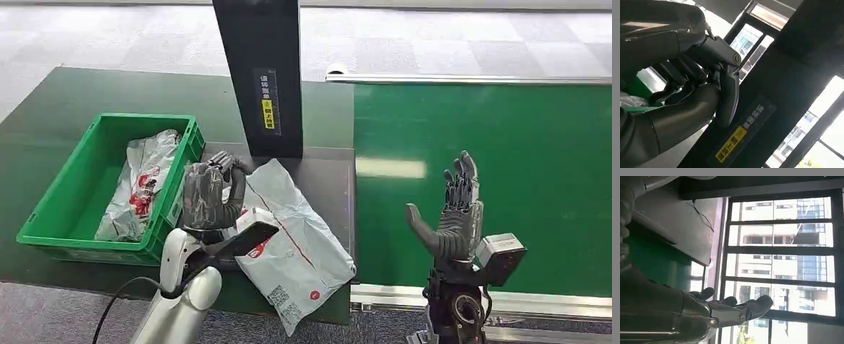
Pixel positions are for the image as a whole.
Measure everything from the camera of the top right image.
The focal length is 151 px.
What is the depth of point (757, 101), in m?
0.391
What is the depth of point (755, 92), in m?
0.397
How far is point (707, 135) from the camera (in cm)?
41.0
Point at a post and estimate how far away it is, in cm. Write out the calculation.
Position in the image: (789, 87)
Endpoints: (754, 65), (808, 109)
Apparent span = sqrt((808 - 754)^2 + (109 - 65)^2) = 70 px
Physical span: about 17.2 cm
Distance = focal length * physical span / apparent span = 151 * 17.2 / 70 = 37.1 cm
